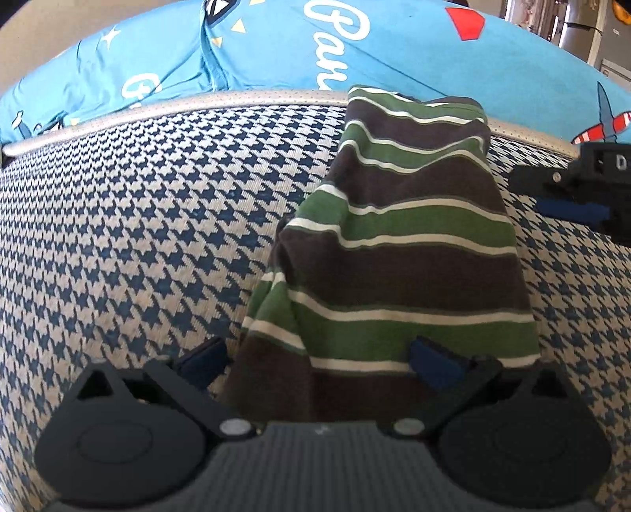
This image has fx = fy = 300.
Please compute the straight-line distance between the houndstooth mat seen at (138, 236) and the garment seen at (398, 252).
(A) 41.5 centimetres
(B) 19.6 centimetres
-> B
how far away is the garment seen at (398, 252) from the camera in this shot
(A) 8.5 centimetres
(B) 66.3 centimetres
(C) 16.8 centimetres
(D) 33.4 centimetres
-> C
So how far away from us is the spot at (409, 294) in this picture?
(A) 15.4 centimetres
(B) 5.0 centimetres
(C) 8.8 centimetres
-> A
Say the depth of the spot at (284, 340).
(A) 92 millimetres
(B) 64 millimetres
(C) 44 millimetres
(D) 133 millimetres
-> D
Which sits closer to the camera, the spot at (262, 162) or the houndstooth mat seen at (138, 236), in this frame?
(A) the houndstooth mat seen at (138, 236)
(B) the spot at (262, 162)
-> A
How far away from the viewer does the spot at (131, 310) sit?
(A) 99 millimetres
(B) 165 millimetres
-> B
